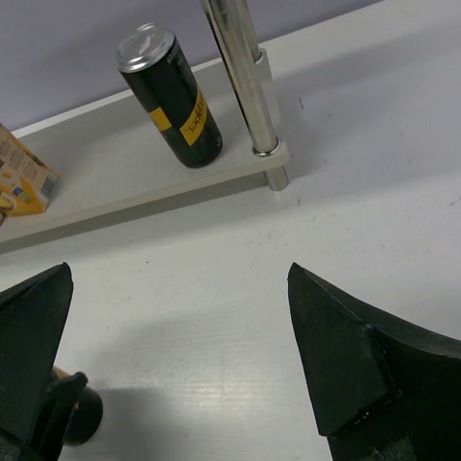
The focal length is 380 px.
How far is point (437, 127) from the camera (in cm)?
40.8
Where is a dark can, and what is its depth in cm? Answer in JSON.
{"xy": [157, 71], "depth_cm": 31.3}
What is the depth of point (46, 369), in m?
0.125
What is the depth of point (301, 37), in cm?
57.5
